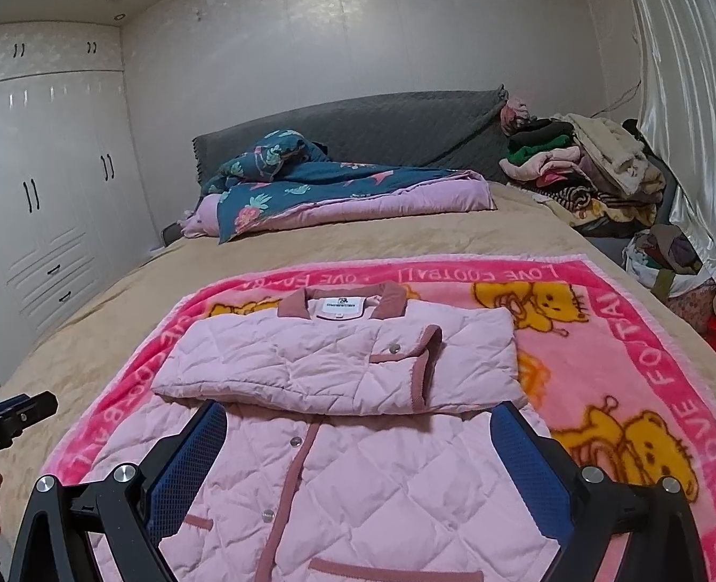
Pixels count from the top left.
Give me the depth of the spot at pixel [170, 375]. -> 0.42 meters
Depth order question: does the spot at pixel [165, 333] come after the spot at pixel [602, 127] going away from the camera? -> no
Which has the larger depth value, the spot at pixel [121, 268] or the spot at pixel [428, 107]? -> the spot at pixel [121, 268]
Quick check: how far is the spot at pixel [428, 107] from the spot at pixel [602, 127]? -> 1.05 meters
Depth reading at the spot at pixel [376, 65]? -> 1.81 meters
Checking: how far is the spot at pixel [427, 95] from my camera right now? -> 1.81 meters
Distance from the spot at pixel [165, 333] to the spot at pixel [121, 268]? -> 2.11 meters
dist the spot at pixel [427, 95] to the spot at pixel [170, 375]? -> 2.10 meters
